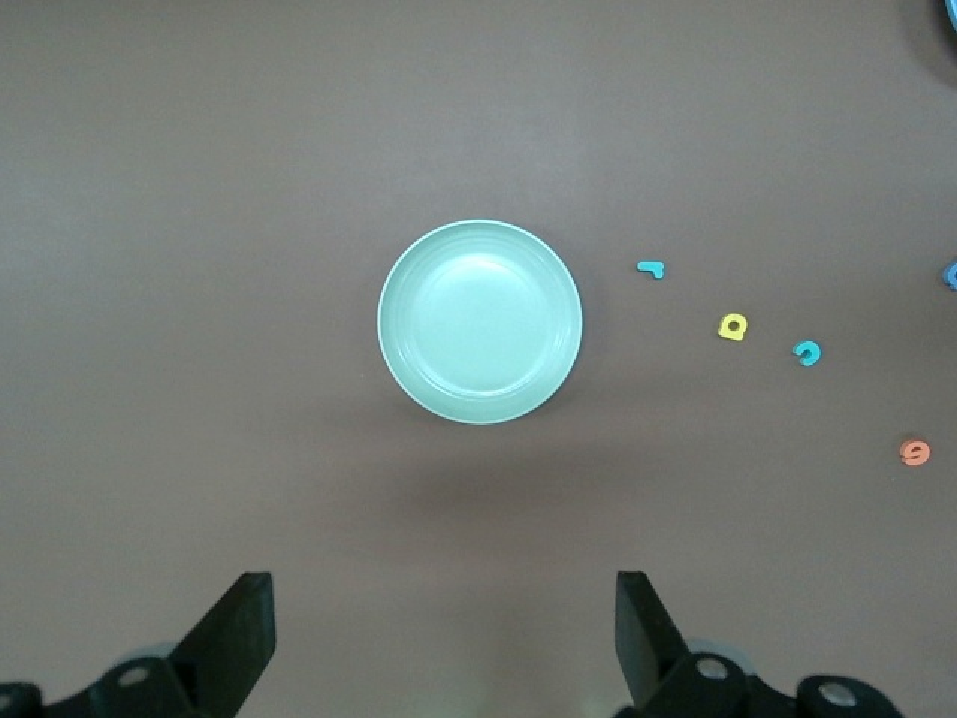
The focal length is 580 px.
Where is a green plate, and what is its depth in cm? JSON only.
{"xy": [480, 305], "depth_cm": 57.3}
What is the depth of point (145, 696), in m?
0.10
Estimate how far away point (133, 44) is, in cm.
54.7
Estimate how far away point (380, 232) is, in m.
0.57
